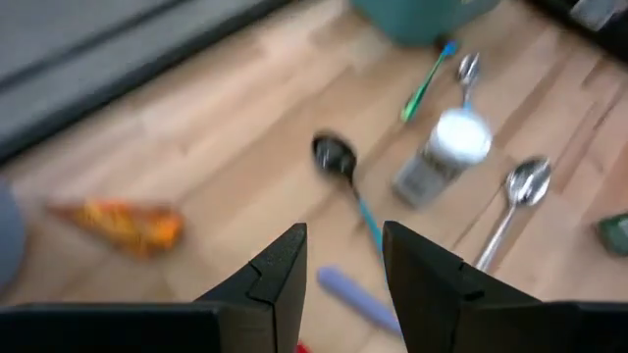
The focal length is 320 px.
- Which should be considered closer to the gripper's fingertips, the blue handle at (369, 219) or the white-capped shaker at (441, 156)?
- the white-capped shaker
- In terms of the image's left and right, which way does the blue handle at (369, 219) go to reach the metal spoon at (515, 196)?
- right
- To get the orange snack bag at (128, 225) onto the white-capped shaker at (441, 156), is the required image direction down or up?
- up
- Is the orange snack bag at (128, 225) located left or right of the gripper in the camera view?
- left
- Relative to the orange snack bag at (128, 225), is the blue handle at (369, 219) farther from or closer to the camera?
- farther
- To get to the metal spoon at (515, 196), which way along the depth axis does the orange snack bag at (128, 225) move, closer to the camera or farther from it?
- farther
